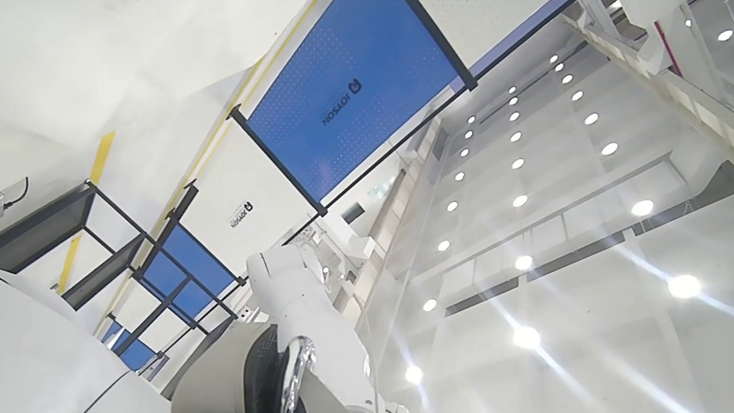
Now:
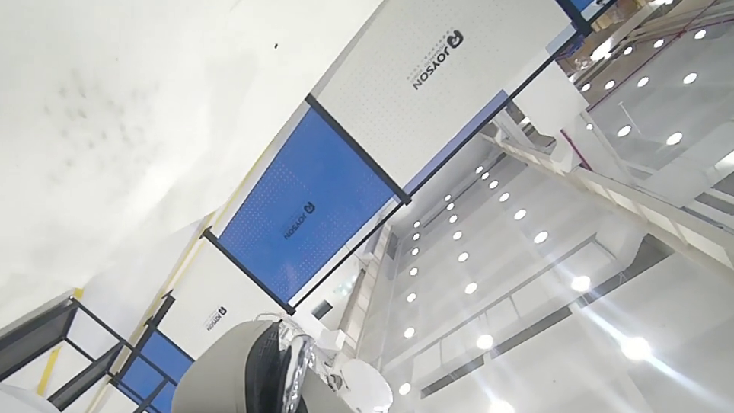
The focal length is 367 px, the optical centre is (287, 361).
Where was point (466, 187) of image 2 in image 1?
[535, 78]
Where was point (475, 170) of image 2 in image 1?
[549, 59]
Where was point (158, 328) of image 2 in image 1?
[180, 221]
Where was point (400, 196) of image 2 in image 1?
[464, 78]
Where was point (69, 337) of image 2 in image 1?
[88, 226]
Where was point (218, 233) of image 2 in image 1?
[247, 113]
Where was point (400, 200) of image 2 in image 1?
[464, 83]
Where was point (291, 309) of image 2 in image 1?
[322, 209]
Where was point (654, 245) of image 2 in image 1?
[731, 175]
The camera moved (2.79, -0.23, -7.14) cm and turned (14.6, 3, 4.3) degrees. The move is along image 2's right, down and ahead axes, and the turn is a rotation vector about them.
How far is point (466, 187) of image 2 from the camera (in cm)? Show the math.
Same point in image 1: (535, 78)
Lens distortion: too large to triangulate
Estimated depth ≈ 1065.1 cm
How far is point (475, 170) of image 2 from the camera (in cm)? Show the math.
Same point in image 1: (549, 59)
Lens distortion: too large to triangulate
Estimated depth ≈ 1032.9 cm
